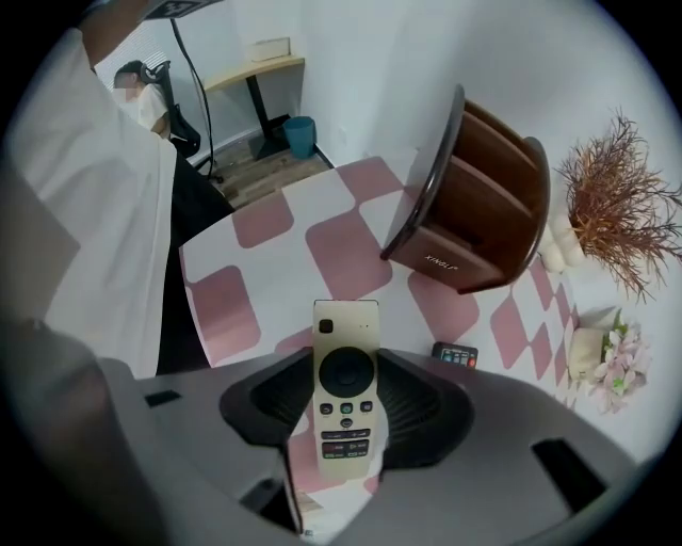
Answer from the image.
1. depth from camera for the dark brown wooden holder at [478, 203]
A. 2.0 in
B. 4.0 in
B
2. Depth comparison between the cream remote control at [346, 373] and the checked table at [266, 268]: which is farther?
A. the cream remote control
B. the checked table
B
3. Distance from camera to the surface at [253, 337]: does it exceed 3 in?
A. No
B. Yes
B
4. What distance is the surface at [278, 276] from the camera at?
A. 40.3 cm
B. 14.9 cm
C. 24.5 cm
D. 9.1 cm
B
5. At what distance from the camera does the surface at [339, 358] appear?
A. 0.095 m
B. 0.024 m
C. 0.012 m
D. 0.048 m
A
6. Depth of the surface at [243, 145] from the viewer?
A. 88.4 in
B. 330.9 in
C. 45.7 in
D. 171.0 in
C
